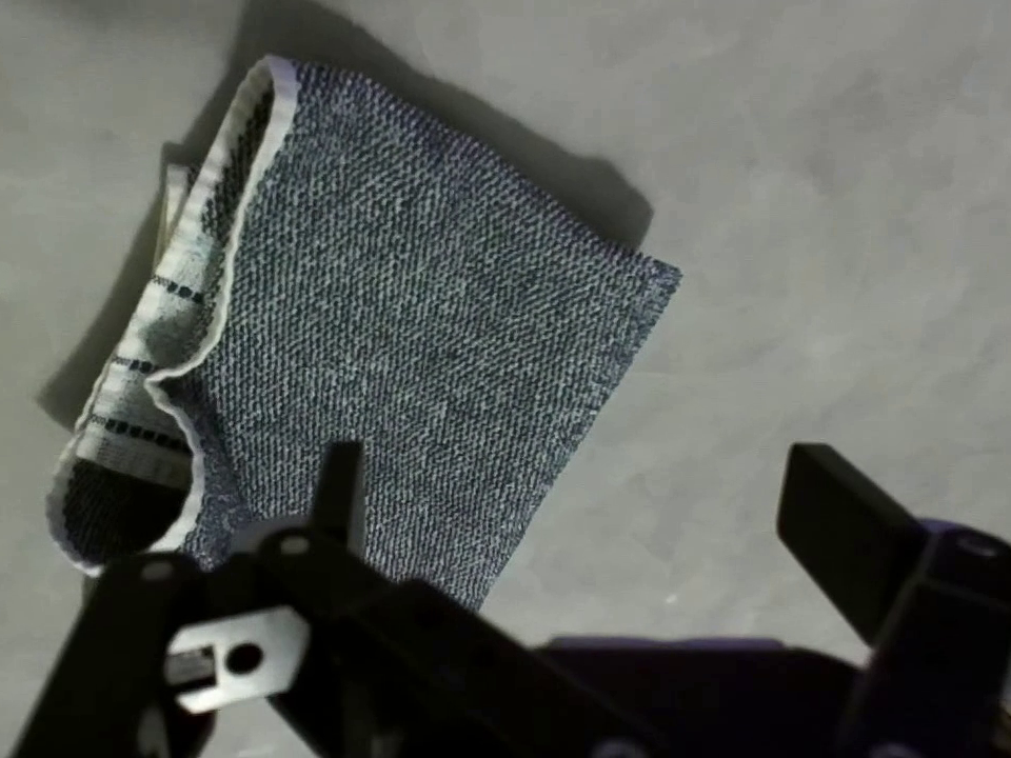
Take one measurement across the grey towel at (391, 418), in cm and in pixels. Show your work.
Actual size ~ 19.7 cm
Endpoints: (153, 280), (538, 504)
Apparent size = sqrt((538 - 153)**2 + (504 - 280)**2) = 445 px
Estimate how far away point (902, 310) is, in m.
0.410
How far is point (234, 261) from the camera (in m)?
0.284
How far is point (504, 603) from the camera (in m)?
0.459
